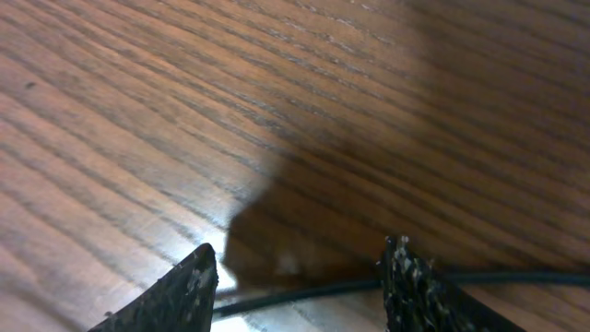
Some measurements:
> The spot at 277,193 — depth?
Roughly 4 in from the viewpoint.
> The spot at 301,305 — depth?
Roughly 4 in from the viewpoint.
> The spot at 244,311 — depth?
Roughly 4 in from the viewpoint.
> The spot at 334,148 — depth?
Roughly 4 in from the viewpoint.
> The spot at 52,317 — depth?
Roughly 5 in from the viewpoint.
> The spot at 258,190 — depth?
Roughly 4 in from the viewpoint.
